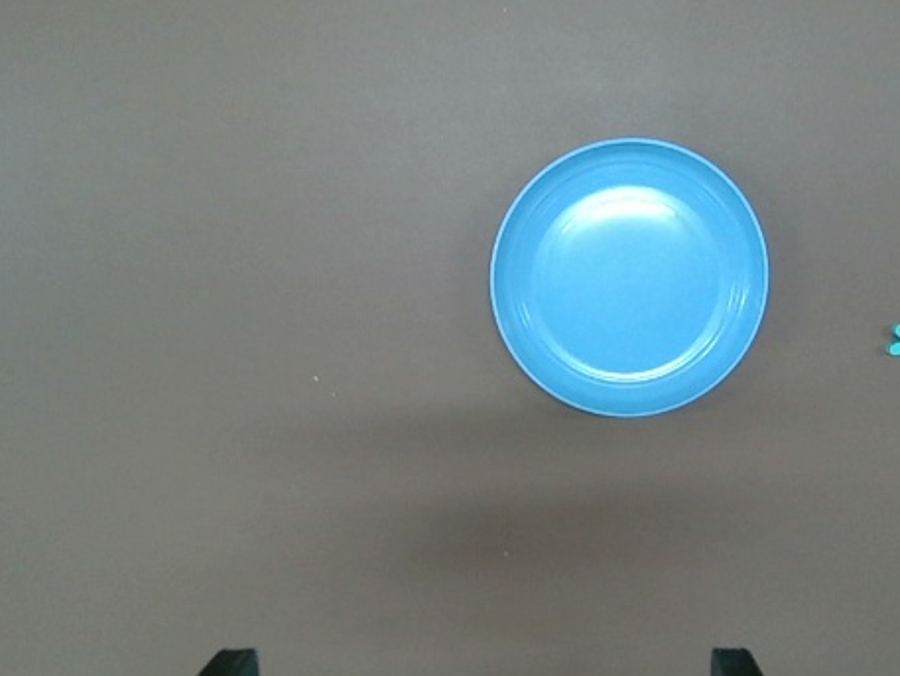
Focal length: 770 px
Width-wise, the blue plate near (629, 265) comes in at 196 millimeters.
